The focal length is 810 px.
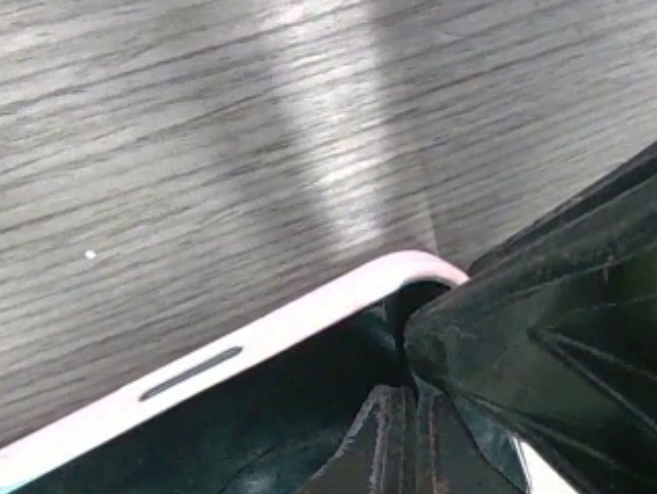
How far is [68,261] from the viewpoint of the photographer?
0.448 ft

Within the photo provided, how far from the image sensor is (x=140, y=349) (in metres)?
0.144

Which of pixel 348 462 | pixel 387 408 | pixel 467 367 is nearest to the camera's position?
pixel 348 462

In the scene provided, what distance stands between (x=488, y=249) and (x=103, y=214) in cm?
7.2

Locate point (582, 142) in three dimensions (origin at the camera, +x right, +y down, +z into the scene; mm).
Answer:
(51, -21, 159)

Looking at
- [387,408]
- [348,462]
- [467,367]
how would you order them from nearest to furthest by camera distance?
[348,462] < [387,408] < [467,367]

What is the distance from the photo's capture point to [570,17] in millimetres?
150

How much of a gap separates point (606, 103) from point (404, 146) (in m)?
0.044

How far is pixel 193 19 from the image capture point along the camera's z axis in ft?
0.430

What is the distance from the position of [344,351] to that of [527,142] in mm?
54

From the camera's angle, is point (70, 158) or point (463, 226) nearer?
point (70, 158)

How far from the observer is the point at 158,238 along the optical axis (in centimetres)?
14.0

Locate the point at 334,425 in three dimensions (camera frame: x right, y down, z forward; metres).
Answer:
(0.001, 0.034, 0.154)

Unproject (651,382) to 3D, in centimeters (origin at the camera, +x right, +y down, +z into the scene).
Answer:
(4.4, 1.8, 10.3)

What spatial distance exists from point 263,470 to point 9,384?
47 millimetres

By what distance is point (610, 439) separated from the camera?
0.113 m

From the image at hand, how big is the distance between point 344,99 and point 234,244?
0.104 feet

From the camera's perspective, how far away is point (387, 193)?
5.88 inches

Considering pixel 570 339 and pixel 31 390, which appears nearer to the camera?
pixel 570 339

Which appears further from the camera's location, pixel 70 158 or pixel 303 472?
pixel 303 472

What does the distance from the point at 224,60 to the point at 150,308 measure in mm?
44

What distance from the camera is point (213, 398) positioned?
14.5cm

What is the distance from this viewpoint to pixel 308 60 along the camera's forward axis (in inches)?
5.44
